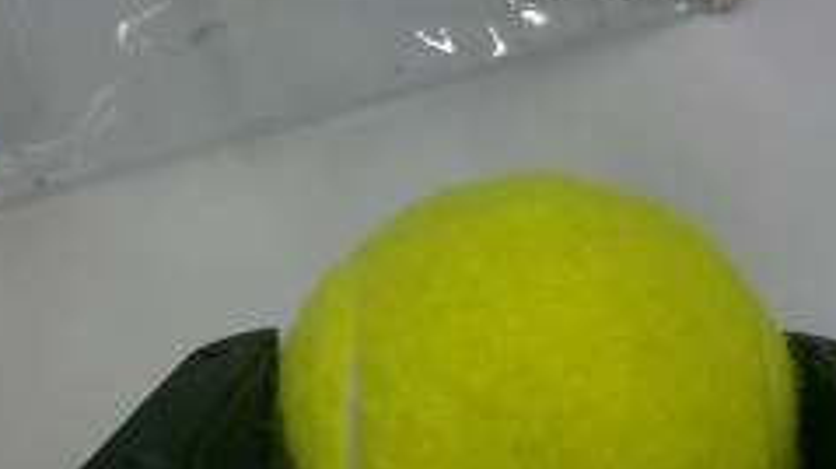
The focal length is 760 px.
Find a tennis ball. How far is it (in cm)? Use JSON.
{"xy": [540, 379], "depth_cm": 7.1}
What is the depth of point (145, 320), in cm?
20.2
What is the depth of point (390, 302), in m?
0.08
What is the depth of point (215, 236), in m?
0.21
